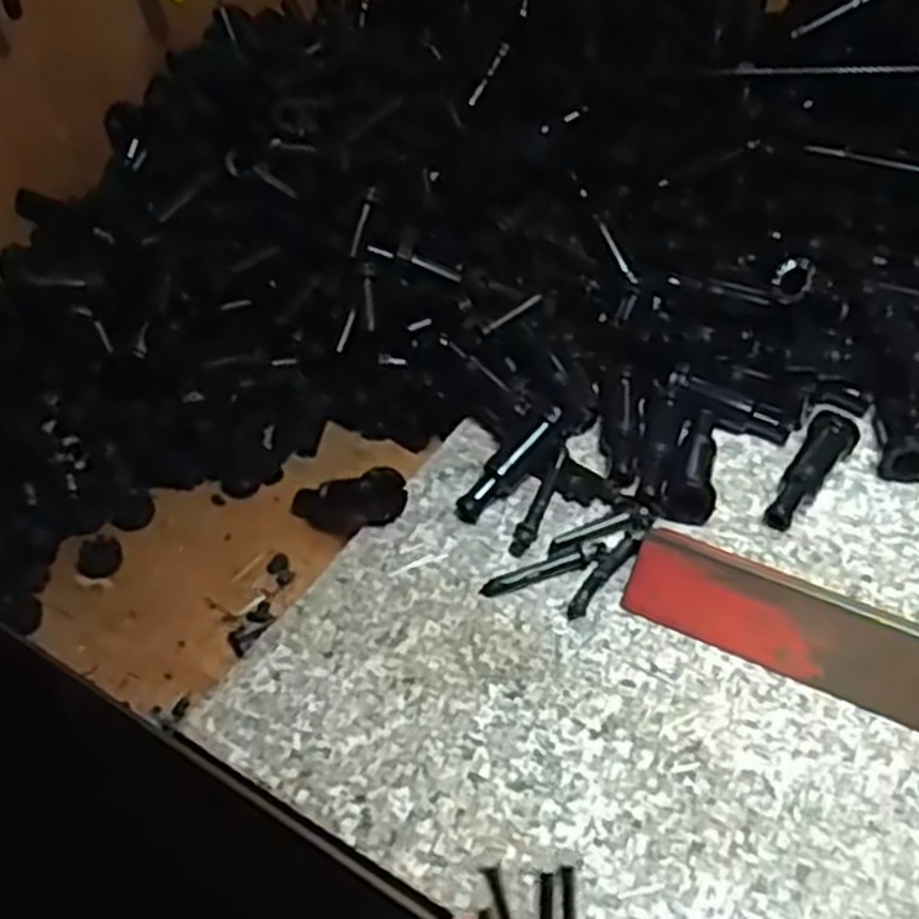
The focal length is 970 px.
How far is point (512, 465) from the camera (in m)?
0.459
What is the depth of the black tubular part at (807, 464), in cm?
46.1
